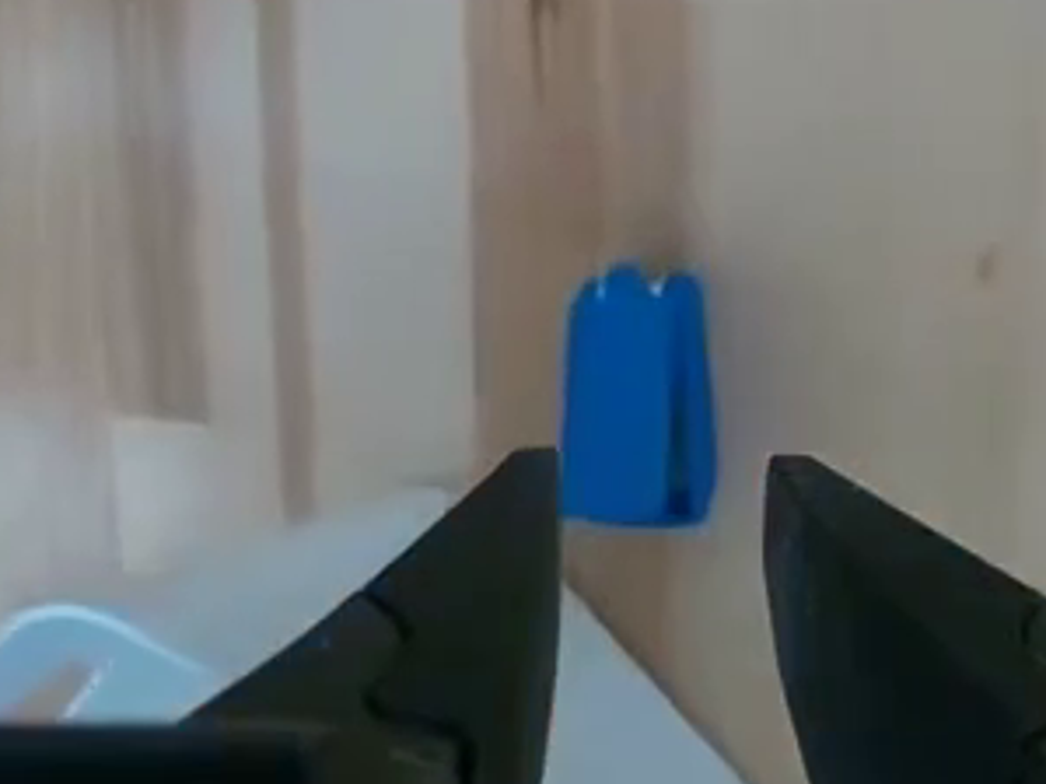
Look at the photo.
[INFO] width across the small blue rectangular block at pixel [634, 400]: 2 centimetres.
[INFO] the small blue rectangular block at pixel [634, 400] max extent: 4 centimetres.
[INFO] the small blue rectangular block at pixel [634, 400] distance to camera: 17 centimetres.
